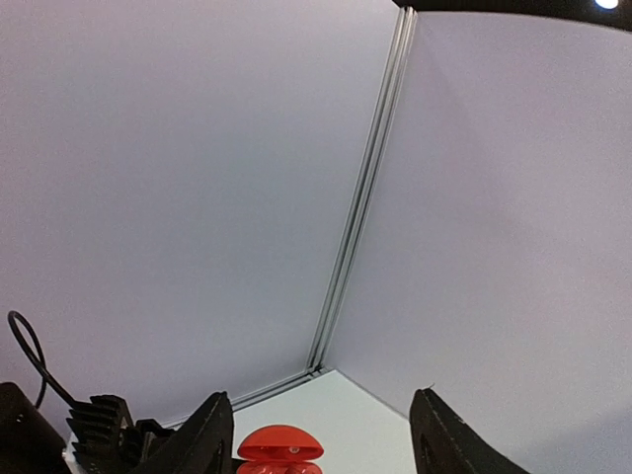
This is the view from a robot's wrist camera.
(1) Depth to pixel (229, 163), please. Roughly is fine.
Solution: Approximately 52 cm.
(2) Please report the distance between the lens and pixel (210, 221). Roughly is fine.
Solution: Approximately 53 cm.
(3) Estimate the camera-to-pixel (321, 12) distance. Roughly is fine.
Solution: Approximately 53 cm.
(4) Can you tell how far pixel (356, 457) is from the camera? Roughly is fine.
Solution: Approximately 57 cm.
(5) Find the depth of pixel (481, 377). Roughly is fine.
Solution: Approximately 59 cm.
